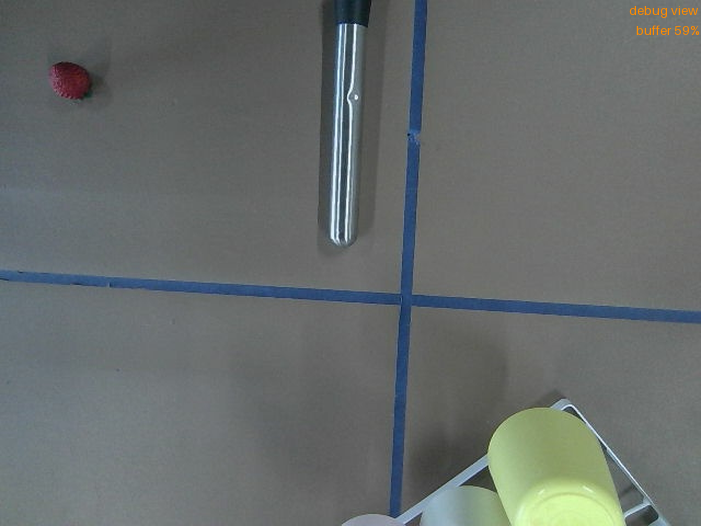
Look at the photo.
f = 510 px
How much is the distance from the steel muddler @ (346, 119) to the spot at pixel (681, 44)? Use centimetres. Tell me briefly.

Just about 26 centimetres.

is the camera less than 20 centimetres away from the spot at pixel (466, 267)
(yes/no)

no

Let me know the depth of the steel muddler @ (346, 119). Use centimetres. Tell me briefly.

41 centimetres, roughly.

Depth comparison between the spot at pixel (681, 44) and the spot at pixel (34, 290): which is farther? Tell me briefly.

I think the spot at pixel (34, 290).

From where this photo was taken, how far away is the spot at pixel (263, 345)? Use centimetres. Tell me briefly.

Depth: 45 centimetres.

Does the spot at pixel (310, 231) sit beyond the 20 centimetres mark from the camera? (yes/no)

yes

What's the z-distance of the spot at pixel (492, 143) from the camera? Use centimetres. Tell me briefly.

Its depth is about 41 centimetres.

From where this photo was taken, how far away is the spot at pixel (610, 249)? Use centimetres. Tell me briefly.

The spot at pixel (610, 249) sits about 41 centimetres away.

